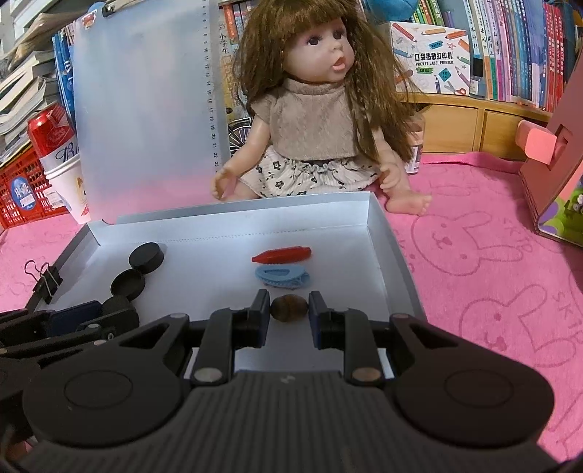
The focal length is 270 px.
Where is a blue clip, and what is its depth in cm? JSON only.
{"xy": [290, 276], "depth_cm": 18.2}
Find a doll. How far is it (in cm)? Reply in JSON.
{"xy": [314, 71], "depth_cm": 20.3}
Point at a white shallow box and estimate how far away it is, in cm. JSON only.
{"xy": [357, 266], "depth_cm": 19.1}
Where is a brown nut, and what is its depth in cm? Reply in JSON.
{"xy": [290, 307], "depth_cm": 14.9}
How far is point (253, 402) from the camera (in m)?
0.047
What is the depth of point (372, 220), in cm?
20.9
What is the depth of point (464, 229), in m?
0.212
